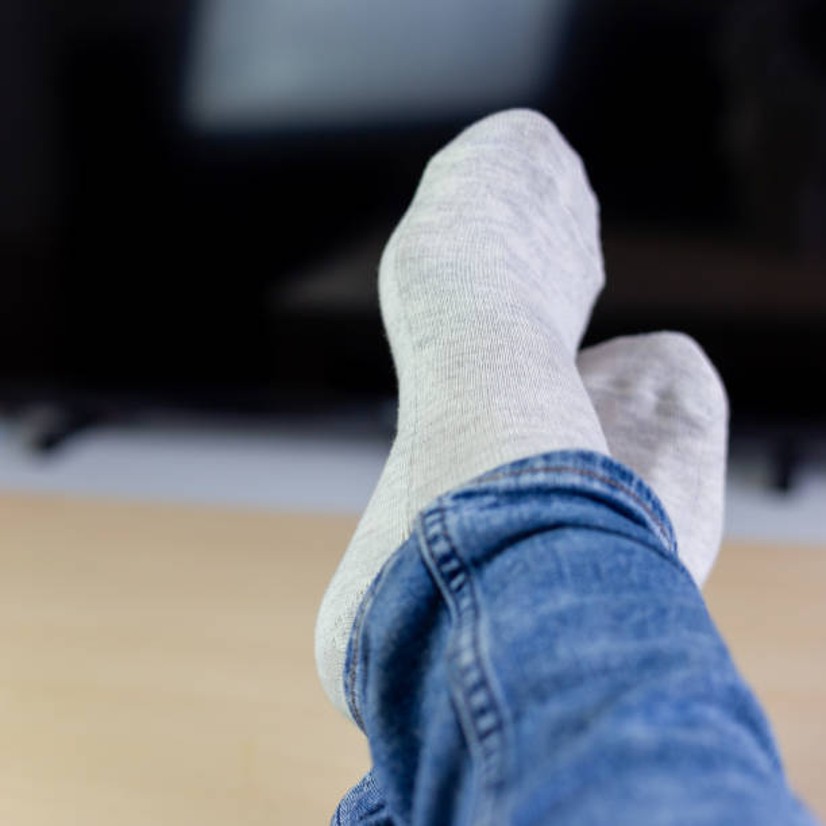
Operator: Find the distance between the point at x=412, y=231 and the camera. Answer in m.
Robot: 0.53 m.
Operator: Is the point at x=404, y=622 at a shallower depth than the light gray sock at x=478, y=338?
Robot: Yes.
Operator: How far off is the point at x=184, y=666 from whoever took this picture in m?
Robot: 0.57 m.
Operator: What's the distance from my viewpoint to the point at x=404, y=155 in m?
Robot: 0.69 m.
